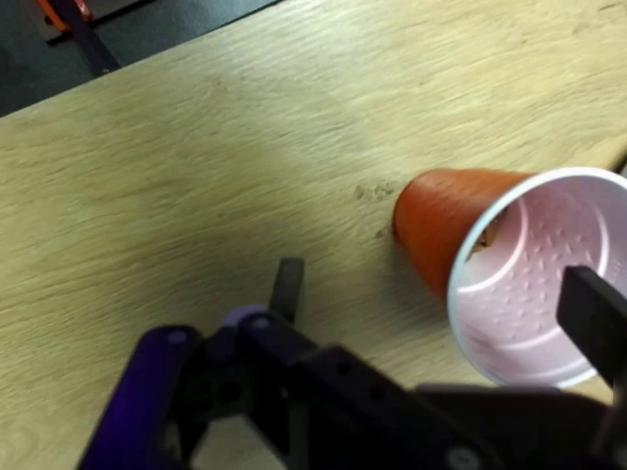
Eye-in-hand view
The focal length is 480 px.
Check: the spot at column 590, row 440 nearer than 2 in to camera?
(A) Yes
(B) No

(B)

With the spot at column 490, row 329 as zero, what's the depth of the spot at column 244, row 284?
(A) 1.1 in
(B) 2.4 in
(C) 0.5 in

(B)

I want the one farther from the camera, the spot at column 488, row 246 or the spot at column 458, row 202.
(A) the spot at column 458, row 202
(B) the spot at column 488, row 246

(B)

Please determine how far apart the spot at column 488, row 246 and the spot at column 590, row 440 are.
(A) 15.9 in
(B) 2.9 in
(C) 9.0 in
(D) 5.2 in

(C)

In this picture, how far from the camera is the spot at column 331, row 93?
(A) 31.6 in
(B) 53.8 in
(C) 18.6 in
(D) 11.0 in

(D)

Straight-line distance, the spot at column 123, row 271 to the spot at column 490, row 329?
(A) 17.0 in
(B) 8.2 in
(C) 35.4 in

(B)

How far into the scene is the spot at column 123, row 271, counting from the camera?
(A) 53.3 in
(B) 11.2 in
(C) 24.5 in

(B)

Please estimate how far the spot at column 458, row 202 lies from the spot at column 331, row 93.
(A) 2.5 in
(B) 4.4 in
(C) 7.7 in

(B)

